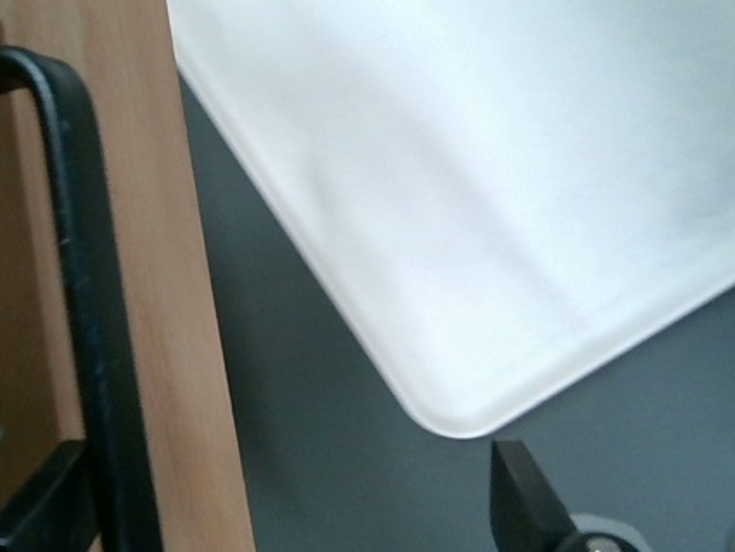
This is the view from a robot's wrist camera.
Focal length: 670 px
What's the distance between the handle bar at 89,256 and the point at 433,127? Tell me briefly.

About 27.5 centimeters apart.

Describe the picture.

A white object with a smooth surface lies on a dark grey surface, beside a wooden piece with a black handle, with part of a black gripper at the bottom edge.

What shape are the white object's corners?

The visible corner of the white object is rounded.

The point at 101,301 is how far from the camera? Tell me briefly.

Looks like 13.7 centimeters.

